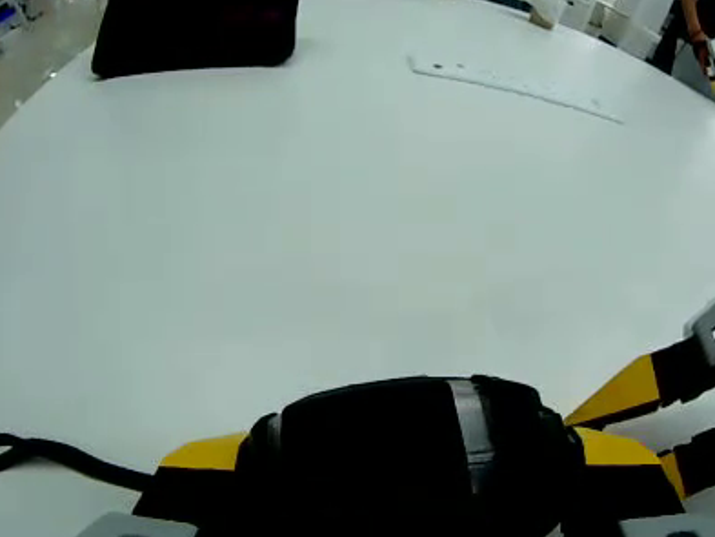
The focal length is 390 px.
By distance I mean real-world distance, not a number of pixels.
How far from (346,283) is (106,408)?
13.9 cm

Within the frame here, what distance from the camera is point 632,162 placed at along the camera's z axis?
339 mm

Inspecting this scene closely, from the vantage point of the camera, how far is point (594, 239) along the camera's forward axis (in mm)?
244

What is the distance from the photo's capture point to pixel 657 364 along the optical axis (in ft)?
0.382

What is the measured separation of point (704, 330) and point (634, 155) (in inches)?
13.84

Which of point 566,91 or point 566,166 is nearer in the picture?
point 566,166

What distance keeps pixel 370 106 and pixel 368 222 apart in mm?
145

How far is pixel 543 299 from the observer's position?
20.5 cm

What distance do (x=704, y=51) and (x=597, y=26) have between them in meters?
4.573

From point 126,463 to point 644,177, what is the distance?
19.31 inches

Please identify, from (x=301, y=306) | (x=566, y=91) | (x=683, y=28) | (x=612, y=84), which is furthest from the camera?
(x=683, y=28)

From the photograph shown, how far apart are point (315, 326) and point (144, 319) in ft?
0.295

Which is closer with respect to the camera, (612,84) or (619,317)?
(619,317)

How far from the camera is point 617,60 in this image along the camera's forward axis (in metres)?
0.710

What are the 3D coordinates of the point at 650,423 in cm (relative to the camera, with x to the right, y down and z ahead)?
(16.0, 9.0, 15.7)

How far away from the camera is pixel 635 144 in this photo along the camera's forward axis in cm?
37.5

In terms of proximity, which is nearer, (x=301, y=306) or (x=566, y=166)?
(x=301, y=306)

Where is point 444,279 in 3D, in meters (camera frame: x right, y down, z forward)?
(0.048, 0.006, 0.208)

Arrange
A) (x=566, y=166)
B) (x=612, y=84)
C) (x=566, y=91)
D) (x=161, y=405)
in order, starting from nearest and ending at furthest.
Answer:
(x=161, y=405) → (x=566, y=166) → (x=566, y=91) → (x=612, y=84)

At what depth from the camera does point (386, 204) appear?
0.789ft

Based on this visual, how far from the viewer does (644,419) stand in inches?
6.22

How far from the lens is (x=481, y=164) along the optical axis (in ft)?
0.926

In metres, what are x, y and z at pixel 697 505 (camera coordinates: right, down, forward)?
(0.185, 0.140, 0.121)
